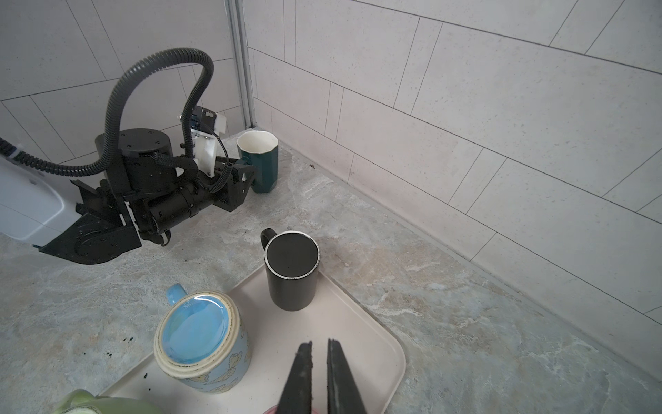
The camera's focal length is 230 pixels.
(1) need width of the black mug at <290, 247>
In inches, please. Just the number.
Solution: 2.9
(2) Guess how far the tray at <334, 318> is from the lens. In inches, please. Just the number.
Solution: 14.9
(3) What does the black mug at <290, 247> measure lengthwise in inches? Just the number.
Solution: 4.6
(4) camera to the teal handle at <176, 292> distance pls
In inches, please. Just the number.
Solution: 11.1
